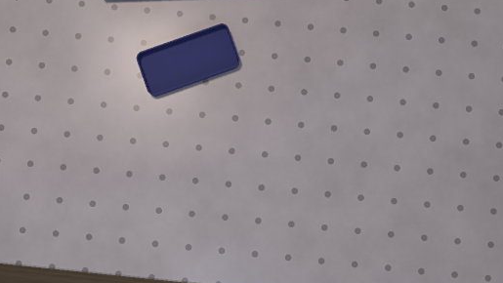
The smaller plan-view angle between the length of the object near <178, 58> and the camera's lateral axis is 20 deg.
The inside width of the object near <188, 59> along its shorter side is 4.6 cm.
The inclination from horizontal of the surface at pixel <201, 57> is 0 deg.
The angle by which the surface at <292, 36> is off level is 0 deg.
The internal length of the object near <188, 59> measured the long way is 10.0 cm.
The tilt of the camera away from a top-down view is 3 deg.
